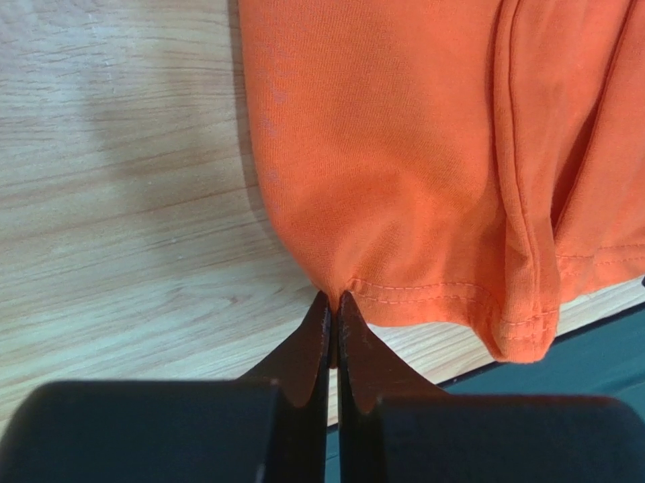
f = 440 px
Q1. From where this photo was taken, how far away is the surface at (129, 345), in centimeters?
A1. 13.8 centimeters.

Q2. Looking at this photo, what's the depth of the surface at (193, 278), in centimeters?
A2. That's 13.3 centimeters.

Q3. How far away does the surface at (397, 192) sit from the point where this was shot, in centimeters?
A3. I'd say 13.4 centimeters.

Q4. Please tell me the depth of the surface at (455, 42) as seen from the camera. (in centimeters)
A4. The camera is 11.9 centimeters from the surface at (455, 42).

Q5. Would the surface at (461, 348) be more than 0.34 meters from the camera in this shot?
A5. No

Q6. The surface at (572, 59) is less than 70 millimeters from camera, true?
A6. No

